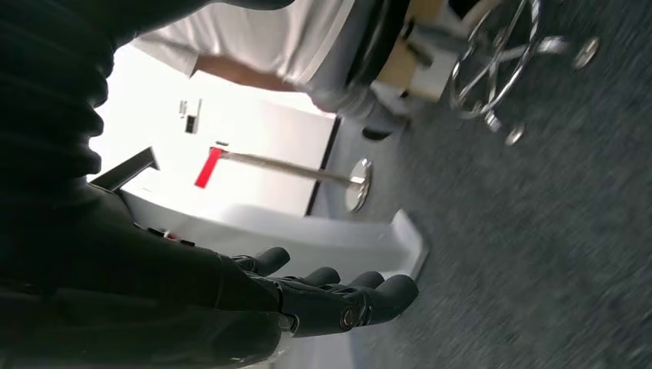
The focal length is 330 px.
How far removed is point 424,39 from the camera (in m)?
0.916

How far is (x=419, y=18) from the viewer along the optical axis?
891mm

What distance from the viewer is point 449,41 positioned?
0.915 meters
